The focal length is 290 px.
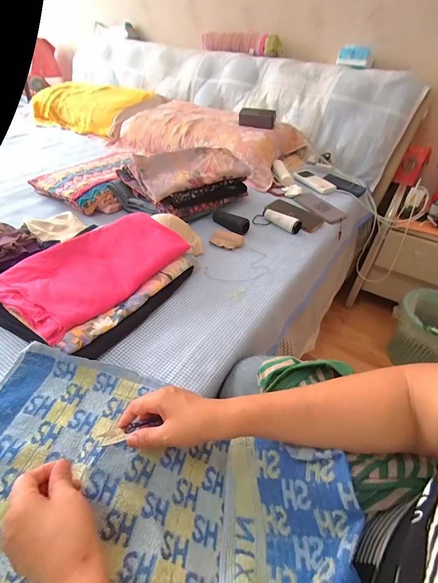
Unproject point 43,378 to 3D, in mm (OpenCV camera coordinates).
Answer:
(-252, 125, 423)

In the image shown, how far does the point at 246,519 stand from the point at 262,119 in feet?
3.698

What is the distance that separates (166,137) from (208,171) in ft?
1.366

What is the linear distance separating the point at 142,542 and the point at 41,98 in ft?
5.586

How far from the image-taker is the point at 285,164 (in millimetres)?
1083

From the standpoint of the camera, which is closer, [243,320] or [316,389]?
[316,389]

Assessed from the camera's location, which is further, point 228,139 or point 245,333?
point 228,139

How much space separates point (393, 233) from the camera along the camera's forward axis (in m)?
1.038

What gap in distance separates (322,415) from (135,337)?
12.48 inches

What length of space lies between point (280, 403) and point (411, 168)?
1.279 m

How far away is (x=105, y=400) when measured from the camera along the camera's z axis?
40.8 centimetres

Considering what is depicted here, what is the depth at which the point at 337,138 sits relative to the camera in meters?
1.109

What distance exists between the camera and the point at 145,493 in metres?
0.346

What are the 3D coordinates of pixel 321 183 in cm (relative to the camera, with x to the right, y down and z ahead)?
(34.2, -36.0, 97.6)

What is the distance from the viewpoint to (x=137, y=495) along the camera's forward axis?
338 millimetres

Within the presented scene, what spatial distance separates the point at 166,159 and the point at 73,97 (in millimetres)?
926

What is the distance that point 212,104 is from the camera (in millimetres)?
1334

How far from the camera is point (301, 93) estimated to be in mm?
1146

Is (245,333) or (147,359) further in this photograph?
(245,333)

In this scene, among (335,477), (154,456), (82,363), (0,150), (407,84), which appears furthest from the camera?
(0,150)

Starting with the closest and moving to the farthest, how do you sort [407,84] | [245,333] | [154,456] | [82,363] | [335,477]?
[335,477] < [154,456] < [82,363] < [245,333] < [407,84]

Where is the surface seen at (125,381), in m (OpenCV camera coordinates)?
(-0.137, 0.131, 0.427)

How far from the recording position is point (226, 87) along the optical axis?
126.5 cm
